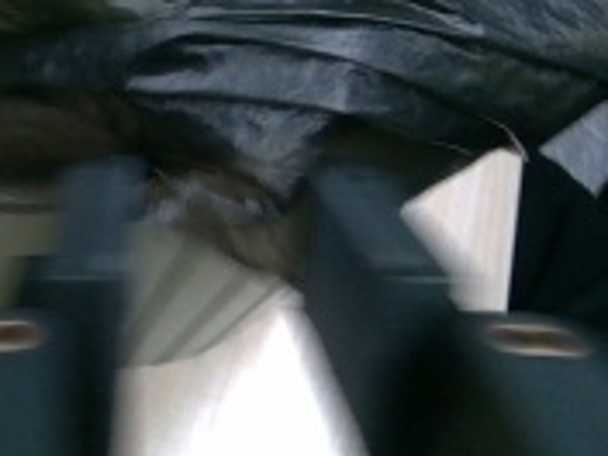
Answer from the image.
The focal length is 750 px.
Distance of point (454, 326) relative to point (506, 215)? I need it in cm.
approximately 30.8 cm
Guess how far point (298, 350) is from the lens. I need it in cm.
approximately 30.0 cm
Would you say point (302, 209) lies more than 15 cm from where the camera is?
nope
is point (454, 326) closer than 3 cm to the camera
nope
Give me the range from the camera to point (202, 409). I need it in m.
approximately 0.275 m
